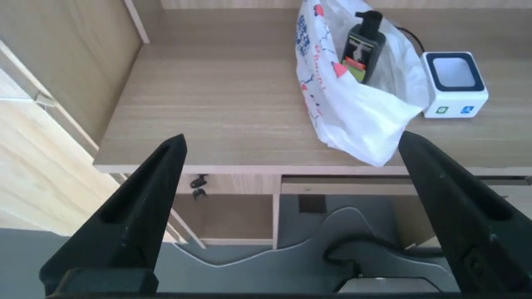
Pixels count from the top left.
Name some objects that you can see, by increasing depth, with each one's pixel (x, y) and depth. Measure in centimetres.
- white plastic bag: [367, 123], 38.5 cm
- white electronic device: [457, 89], 46.3 cm

